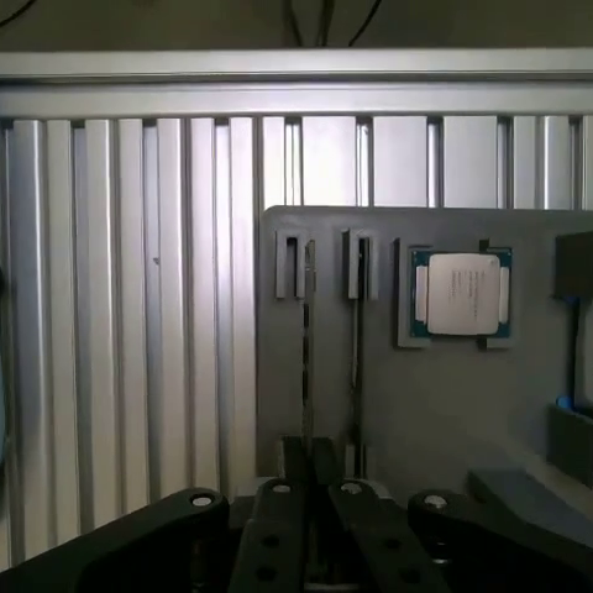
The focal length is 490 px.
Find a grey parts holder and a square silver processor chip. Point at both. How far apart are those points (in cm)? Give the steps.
Grey parts holder: pixel (440, 410), depth ≈ 26.7 cm
Square silver processor chip: pixel (462, 289), depth ≈ 25.1 cm
Gap across the image ≈ 6.6 cm
Depth gap = 26.7 - 25.1 = 1.6 cm
Distance = sqrt(gap across the image^2 + depth gap^2) = sqrt(6.6^2 + 1.6^2) = 6.8 cm
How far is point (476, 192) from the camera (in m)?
0.272
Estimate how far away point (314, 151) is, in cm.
27.2
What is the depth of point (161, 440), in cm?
27.5
